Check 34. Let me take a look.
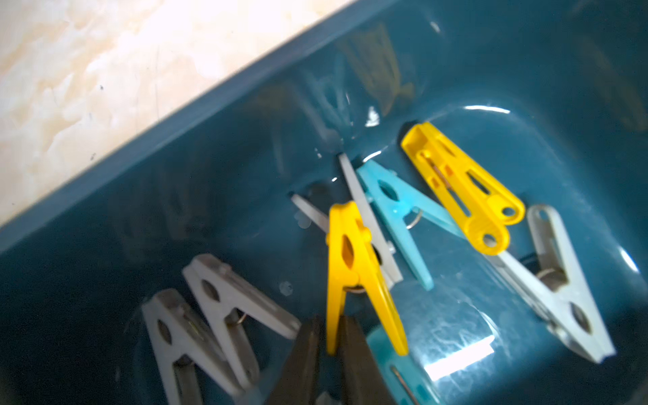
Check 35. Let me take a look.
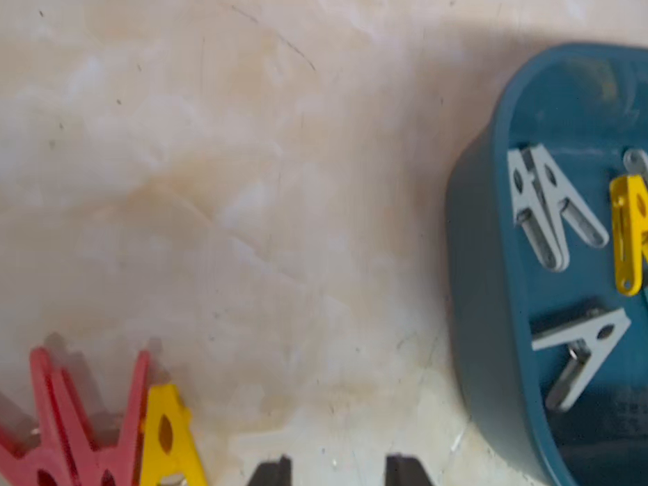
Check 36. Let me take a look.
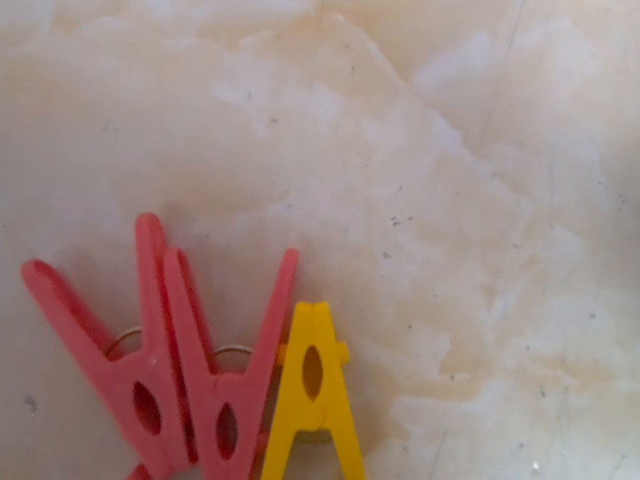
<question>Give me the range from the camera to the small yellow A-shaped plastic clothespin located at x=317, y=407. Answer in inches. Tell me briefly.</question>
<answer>4.2 inches.</answer>
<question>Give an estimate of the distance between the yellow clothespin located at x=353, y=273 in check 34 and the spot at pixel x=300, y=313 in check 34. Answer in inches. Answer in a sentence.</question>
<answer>My estimate is 1.4 inches.</answer>
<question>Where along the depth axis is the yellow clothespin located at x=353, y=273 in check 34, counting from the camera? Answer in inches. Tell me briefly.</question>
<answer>Somewhere near 3.5 inches.</answer>
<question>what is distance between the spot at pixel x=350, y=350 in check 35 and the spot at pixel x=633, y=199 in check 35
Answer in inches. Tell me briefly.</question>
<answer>Looks like 6.2 inches.</answer>
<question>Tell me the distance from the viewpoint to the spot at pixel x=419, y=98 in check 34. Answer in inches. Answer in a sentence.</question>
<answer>The depth is 4.0 inches.</answer>
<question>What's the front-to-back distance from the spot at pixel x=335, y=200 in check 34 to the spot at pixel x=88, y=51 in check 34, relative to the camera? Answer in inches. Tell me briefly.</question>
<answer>1.0 inches behind.</answer>
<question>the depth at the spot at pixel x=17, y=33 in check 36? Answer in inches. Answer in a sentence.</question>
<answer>It's roughly 5.0 inches from the lens.</answer>
